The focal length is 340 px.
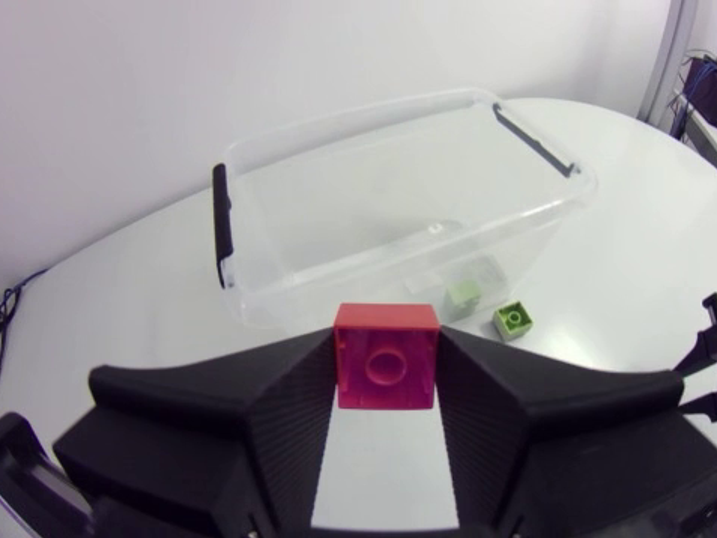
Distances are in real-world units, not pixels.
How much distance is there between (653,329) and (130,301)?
0.694 meters

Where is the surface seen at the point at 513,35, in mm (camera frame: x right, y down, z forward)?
(322, -493, 542)

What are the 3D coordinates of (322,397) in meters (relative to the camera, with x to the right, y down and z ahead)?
(-0.010, 0.034, 0.085)

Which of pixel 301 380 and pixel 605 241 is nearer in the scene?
pixel 301 380

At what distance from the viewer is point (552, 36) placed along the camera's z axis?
572 millimetres

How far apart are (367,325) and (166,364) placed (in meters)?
0.351

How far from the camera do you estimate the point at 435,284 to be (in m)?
0.247

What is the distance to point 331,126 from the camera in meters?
0.297

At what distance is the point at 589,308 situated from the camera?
1.096 ft

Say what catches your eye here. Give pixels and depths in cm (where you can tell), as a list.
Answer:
- red brick (387,355): 9.9 cm
- clear container (400,194)
- lime brick (466,289): 28.6 cm

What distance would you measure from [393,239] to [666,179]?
0.592 metres

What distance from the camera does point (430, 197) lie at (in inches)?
15.55

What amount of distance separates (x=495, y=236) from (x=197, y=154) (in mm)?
489

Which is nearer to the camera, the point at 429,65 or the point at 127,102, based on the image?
the point at 127,102

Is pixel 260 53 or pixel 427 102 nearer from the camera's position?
pixel 427 102

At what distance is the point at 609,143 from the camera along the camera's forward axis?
0.536 meters

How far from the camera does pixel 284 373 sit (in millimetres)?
60

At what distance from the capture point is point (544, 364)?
6.0cm
